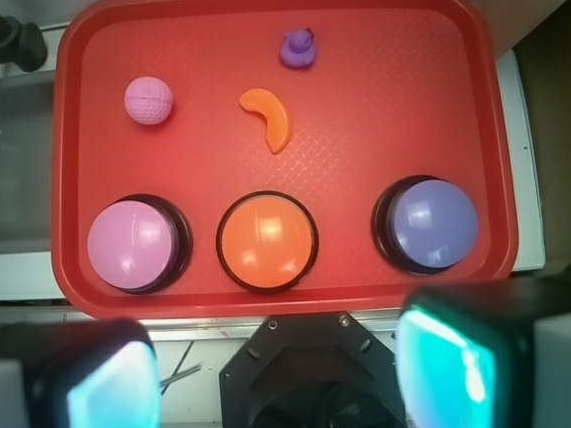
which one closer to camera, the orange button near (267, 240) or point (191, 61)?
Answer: The orange button near (267, 240).
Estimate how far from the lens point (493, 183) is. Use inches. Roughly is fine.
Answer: 12 inches.
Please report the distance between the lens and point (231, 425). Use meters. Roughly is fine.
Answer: 0.25 meters.
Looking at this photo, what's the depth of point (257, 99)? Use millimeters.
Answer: 291 millimeters.
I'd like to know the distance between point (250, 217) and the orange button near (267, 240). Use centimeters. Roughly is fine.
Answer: 2 centimeters.
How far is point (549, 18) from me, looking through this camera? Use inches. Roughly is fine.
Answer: 11 inches.
